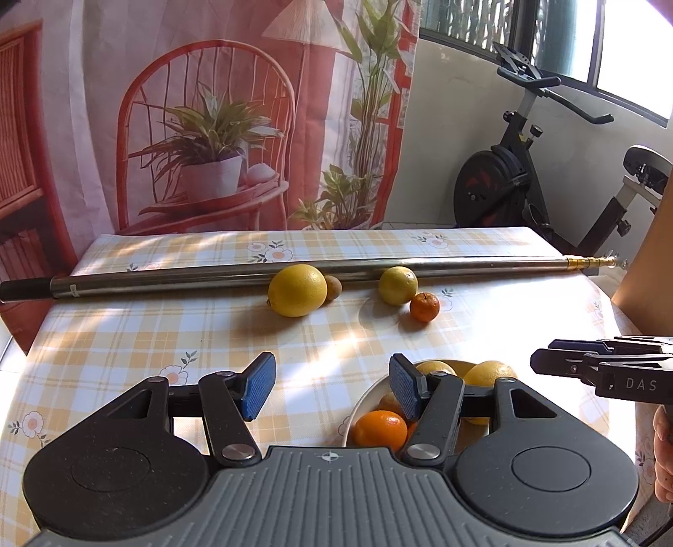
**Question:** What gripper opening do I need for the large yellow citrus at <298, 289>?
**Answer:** Probably around 0.062 meters.

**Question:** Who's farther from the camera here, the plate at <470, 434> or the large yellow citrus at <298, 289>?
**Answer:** Probably the large yellow citrus.

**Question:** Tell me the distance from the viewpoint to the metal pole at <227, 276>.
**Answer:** It's about 0.351 meters away.

